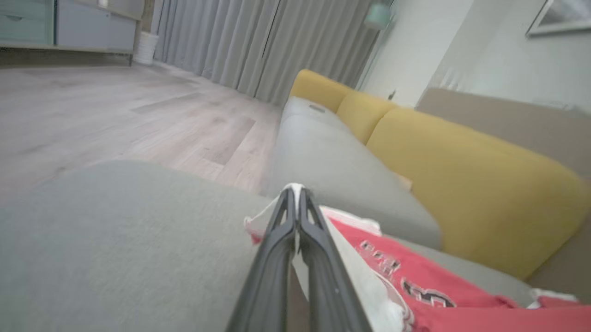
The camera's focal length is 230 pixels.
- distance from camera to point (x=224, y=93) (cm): 300
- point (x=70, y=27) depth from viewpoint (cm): 155
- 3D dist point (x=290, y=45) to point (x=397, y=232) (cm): 342
